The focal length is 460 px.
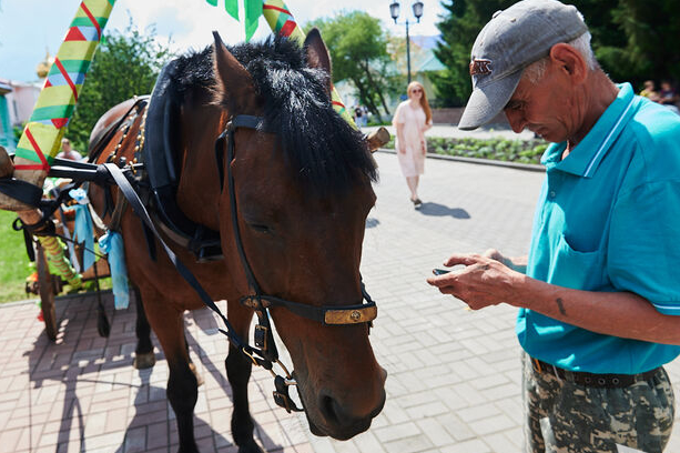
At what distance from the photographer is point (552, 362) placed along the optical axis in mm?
1656

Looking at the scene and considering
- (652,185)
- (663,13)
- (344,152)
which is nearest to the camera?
(652,185)

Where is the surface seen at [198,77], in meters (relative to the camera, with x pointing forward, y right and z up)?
(2.12, -0.71, 0.74)

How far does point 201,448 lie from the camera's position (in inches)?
127

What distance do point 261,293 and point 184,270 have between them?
672 mm

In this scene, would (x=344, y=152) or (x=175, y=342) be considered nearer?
(x=344, y=152)

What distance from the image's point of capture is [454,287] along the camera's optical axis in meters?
1.50

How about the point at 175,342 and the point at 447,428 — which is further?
the point at 447,428

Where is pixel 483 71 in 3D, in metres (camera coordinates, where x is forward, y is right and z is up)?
(1.52, 0.45, 0.50)

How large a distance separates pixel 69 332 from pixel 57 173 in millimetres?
3109

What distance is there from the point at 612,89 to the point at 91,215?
133 inches

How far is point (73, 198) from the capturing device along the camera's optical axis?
9.56ft

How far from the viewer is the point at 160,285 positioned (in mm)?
2562

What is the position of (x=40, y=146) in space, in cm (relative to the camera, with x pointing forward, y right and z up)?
(238, -172, 46)

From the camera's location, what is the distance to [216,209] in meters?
1.99

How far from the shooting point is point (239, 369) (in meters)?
3.00

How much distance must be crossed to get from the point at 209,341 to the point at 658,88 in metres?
24.8

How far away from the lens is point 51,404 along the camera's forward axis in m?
3.65

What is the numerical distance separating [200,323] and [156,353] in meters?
0.66

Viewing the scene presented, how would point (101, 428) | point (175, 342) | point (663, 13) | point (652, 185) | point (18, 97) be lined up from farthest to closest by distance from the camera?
point (18, 97), point (663, 13), point (101, 428), point (175, 342), point (652, 185)

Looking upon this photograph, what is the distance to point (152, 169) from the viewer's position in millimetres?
2062

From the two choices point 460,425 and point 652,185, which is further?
point 460,425

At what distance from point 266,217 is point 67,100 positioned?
174 centimetres
